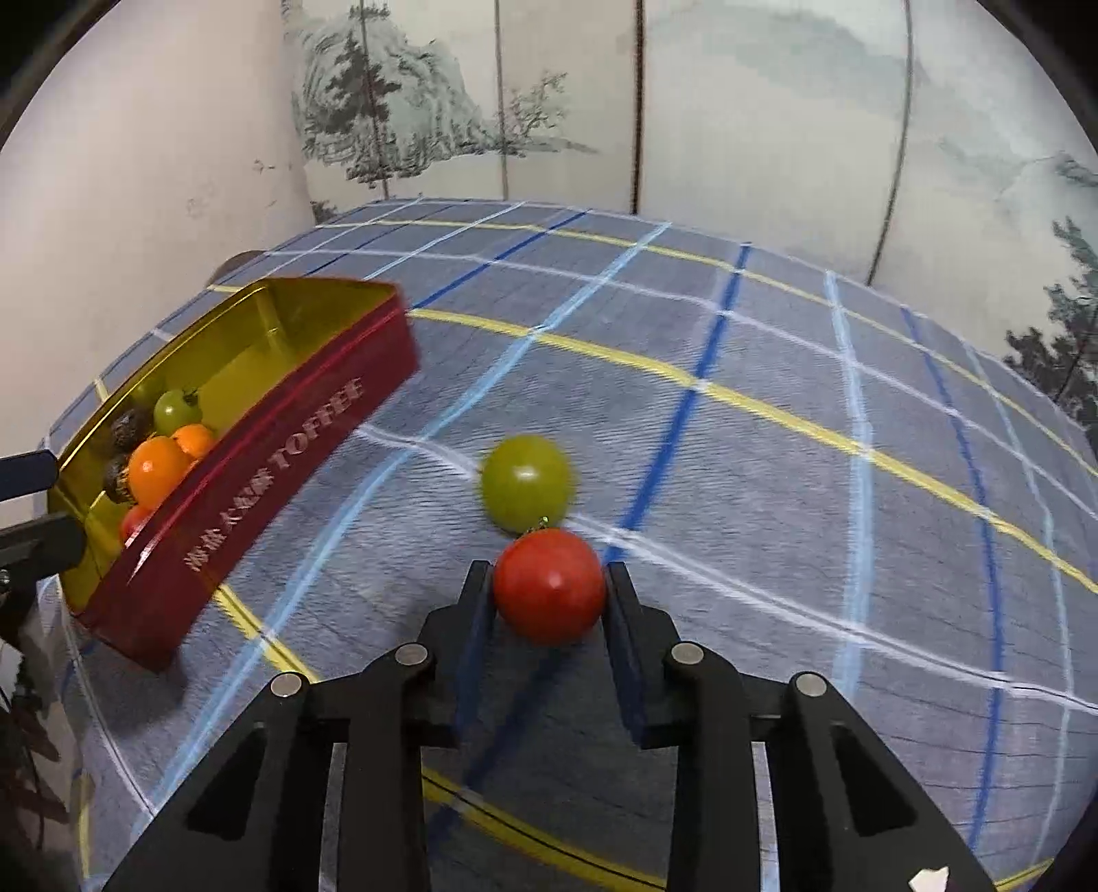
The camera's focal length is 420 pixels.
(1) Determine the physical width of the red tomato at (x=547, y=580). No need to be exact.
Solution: I'd put it at 0.03m.
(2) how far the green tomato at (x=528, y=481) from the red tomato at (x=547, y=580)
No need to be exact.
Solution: About 0.04m.
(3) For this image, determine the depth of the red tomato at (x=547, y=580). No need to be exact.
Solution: Somewhere near 0.10m.
